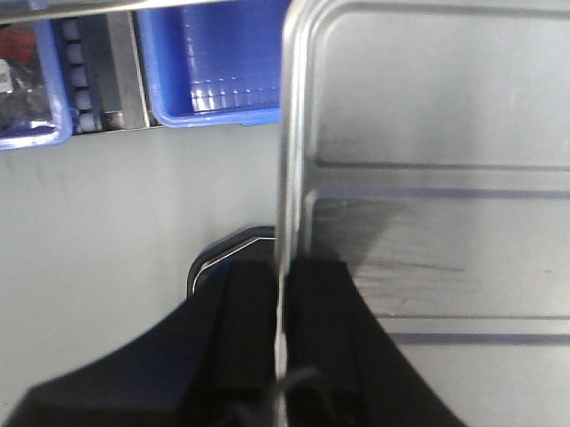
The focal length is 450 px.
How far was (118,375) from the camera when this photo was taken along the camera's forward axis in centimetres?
6.5

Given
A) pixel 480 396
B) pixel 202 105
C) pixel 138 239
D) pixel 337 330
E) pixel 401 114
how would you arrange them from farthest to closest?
pixel 138 239, pixel 202 105, pixel 480 396, pixel 401 114, pixel 337 330

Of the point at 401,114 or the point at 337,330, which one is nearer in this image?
the point at 337,330

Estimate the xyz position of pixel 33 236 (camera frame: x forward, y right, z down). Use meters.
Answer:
(1.007, -0.558, 0.052)

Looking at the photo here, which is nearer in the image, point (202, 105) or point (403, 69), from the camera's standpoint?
point (403, 69)

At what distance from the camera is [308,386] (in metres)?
0.075

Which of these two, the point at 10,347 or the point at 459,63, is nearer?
the point at 459,63

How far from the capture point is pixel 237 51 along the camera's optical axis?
0.752 metres

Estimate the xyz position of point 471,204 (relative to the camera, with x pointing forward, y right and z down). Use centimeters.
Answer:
(12.3, 5.0, -0.2)

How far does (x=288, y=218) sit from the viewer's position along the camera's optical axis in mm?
121

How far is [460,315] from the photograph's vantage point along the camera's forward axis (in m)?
0.137

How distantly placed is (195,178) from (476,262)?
2.891 feet

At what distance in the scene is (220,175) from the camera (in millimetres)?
976

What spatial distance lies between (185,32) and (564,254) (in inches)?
27.36

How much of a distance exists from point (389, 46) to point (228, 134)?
889 millimetres

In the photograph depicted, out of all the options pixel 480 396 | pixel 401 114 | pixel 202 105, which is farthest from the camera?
pixel 202 105

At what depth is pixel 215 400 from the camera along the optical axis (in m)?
0.074

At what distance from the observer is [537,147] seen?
12.1 centimetres

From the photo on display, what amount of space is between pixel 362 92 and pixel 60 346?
1100 mm

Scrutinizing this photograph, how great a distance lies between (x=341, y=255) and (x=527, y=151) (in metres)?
0.055

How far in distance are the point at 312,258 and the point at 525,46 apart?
0.077 m

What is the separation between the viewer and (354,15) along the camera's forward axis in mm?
111

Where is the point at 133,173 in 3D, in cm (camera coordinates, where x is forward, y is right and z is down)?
(96.4, -32.3, -8.6)
